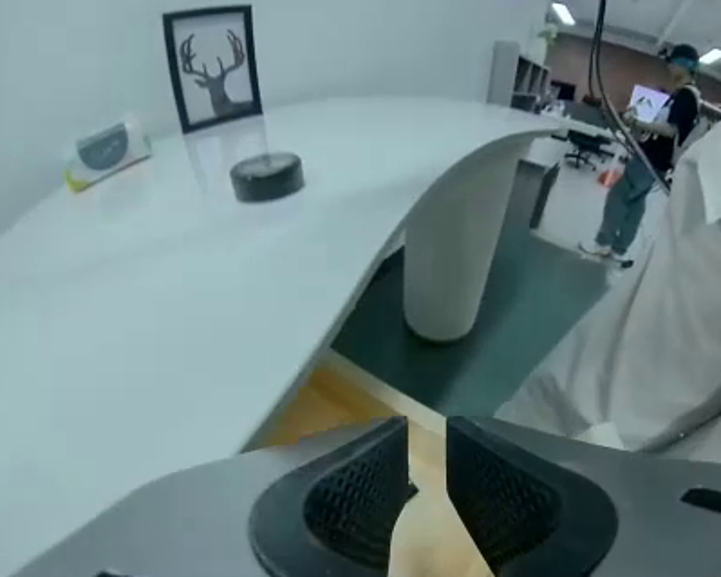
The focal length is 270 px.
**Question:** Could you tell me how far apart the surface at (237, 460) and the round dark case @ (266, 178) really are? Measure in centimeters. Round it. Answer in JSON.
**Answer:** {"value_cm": 15}

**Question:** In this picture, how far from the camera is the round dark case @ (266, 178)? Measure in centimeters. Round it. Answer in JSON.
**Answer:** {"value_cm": 17}

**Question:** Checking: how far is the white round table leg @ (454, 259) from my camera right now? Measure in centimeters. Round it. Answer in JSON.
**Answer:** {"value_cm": 70}

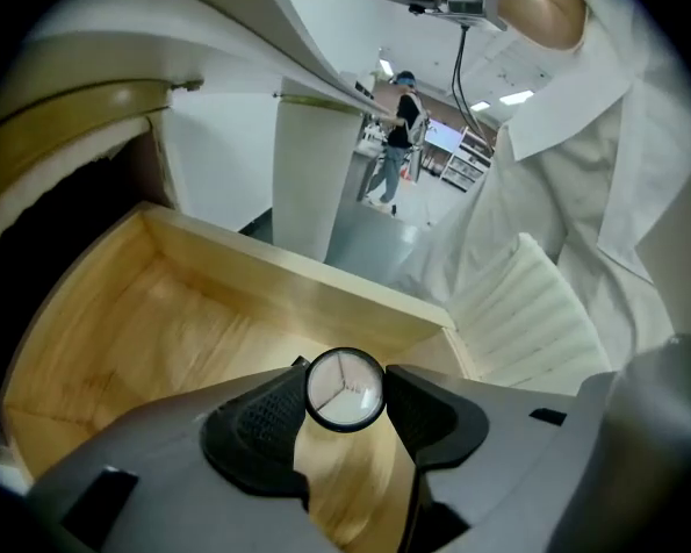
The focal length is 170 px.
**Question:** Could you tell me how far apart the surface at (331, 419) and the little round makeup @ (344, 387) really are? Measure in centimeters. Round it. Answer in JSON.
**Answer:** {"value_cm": 2}

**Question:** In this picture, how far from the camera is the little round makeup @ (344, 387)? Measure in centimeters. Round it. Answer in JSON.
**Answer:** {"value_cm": 9}

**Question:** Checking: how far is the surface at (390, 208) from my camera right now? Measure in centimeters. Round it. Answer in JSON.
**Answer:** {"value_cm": 171}

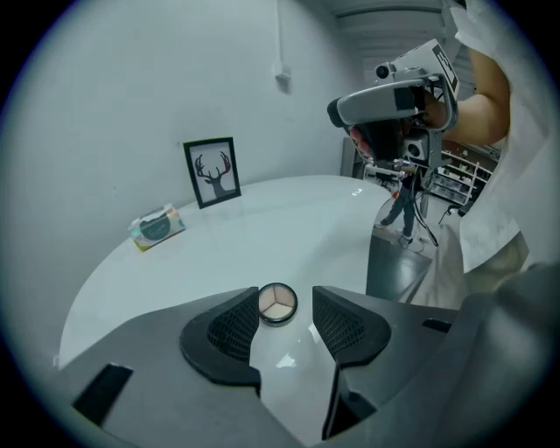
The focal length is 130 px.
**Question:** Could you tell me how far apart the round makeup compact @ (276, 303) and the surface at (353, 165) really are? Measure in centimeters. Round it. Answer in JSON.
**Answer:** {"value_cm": 162}

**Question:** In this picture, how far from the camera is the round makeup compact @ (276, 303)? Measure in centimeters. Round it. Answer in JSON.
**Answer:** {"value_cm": 13}

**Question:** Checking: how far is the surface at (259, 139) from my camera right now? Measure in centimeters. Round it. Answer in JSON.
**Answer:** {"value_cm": 56}

